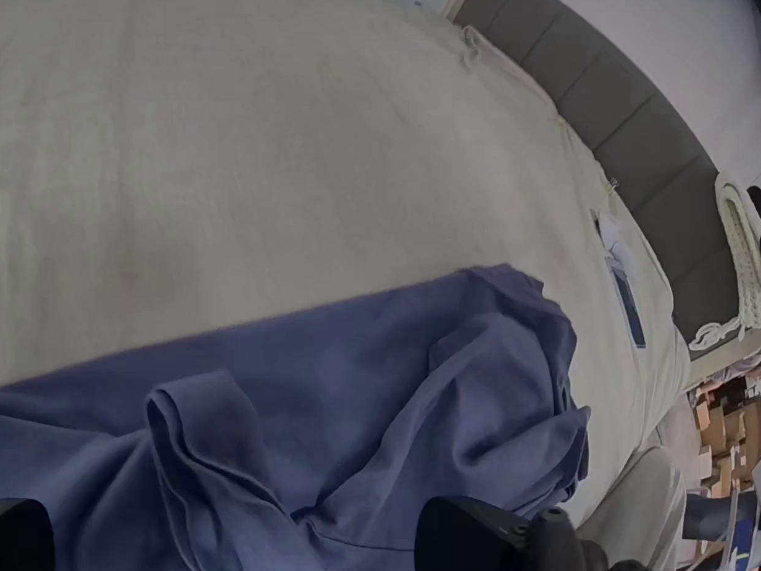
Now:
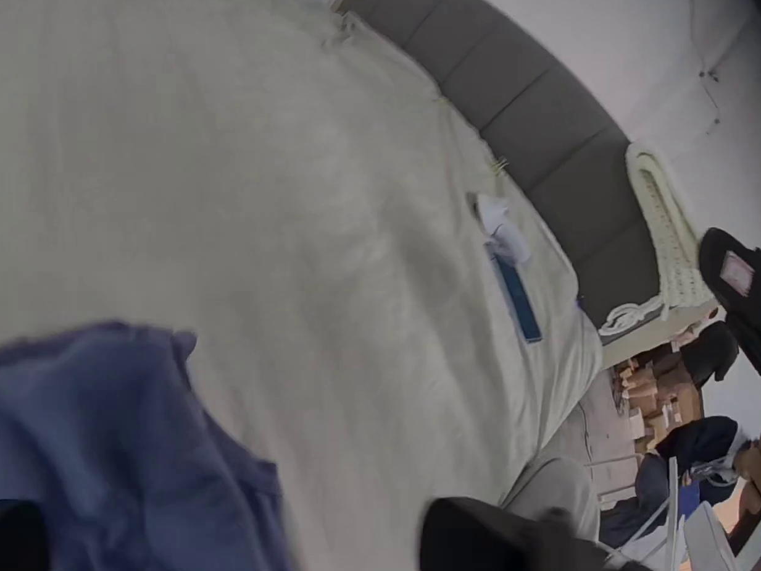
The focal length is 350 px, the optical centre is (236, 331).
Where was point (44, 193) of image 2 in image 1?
[323, 177]
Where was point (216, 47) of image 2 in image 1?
[393, 62]
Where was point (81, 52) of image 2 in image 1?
[291, 52]
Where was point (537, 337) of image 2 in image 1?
[643, 344]
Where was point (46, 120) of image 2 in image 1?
[296, 111]
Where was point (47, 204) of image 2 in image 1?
[329, 186]
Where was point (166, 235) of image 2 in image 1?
[421, 227]
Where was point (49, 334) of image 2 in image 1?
[360, 295]
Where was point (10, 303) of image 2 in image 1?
[323, 265]
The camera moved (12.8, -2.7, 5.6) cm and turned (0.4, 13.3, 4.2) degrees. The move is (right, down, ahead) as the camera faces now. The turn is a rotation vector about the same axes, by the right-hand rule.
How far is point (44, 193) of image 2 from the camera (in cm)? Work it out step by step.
Same point in image 1: (323, 177)
Lens distortion: too large to triangulate
Depth by eye ≈ 20.1 cm
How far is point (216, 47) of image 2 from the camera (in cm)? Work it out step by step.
Same point in image 1: (393, 62)
Lens distortion: too large to triangulate
Depth by eye ≈ 35.2 cm
